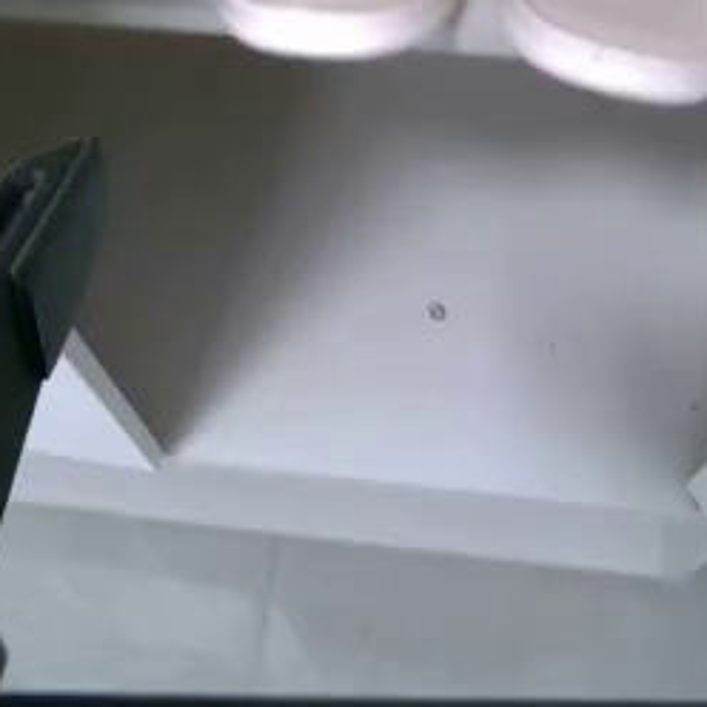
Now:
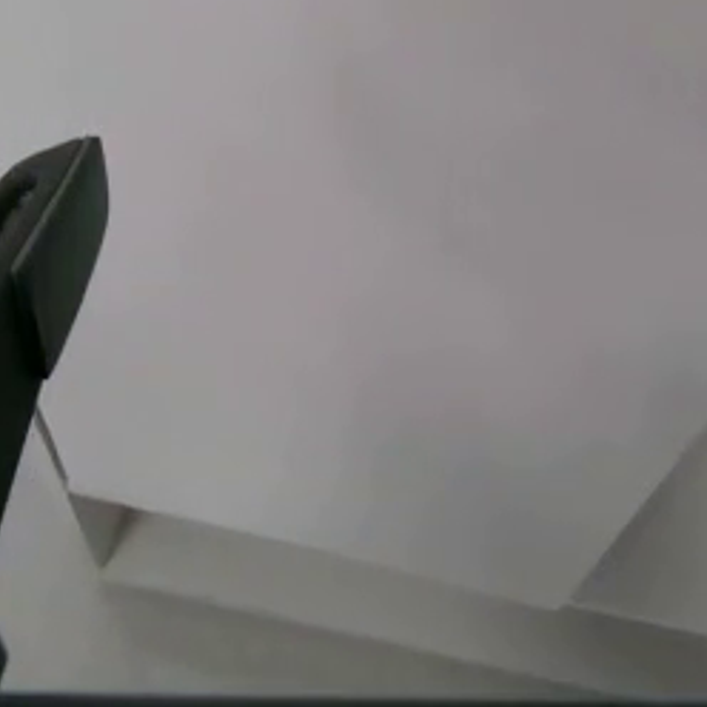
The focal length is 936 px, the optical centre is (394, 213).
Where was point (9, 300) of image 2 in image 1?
on the gripper
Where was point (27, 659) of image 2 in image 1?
out of view
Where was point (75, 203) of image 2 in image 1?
on the gripper
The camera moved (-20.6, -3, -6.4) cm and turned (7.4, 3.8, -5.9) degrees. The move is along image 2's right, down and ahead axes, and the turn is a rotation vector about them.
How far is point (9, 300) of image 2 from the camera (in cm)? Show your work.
Match in image 1: it moves with the camera, so can't triangulate
Estimated depth ≈ 9.5 cm
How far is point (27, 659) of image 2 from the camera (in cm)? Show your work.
Match in image 1: out of view, so can't triangulate
Estimated depth ≈ 50.2 cm
